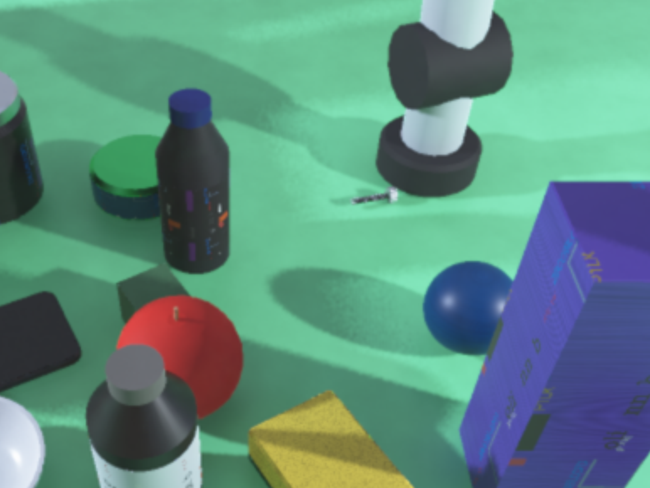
What's the distance from my viewpoint to the box at column 602, row 344?
~0.368 m.
Check if the bottle at column 194, row 185 is closer to camera than pixel column 620, row 450. (Y/N)
N.
For pixel column 499, row 349 and pixel column 5, row 271, which is farther from the camera?
Pixel column 5, row 271.
How far away does the ball at column 465, row 305 sit from the point where this was shot?
~0.534 m.
How far away from the viewer does pixel column 91, row 216 sit?
~0.654 m.
